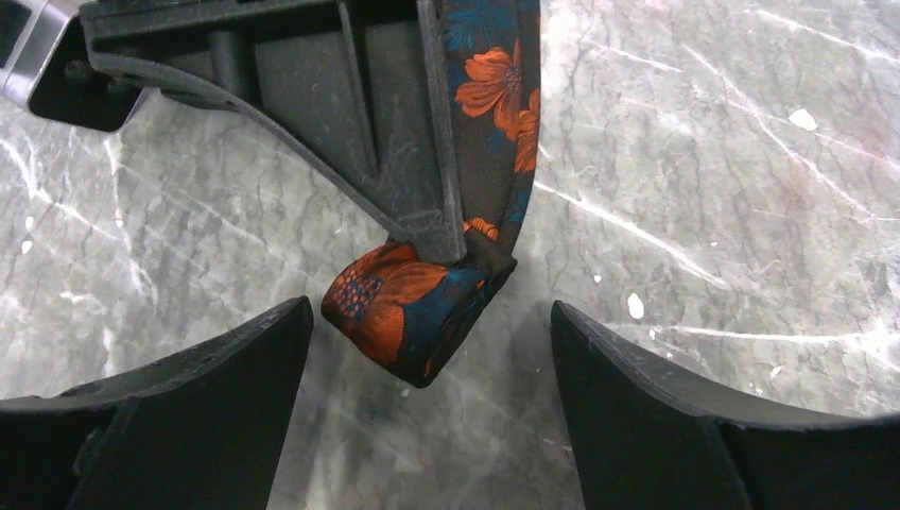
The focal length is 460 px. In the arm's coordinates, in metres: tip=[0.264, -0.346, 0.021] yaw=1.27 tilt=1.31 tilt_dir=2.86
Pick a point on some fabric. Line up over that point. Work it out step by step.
Fabric: pixel (404, 303)
Going straight down, the gripper lands at: (430, 311)
Offset right in the picture ≈ -0.005 m
Offset up in the picture ≈ -0.004 m
Picture right, in the arm's axes = (cos(yaw), sin(yaw)) = (cos(1.27), sin(1.27)) = (0.296, 0.955)
Picture up, in the arm's axes = (-sin(yaw), cos(yaw)) = (-0.955, 0.296)
Move = offset right × picture right + offset up × picture up = -0.005 × (0.296, 0.955) + (-0.004) × (-0.955, 0.296) = (0.002, -0.006) m
Target = tip + move = (0.264, -0.346) + (0.002, -0.006) = (0.266, -0.352) m
Length of the move = √(0.002² + (-0.006)²) = 0.006 m
Lined up to begin with (within 0.02 m)? 0.006 < 0.02, so yes
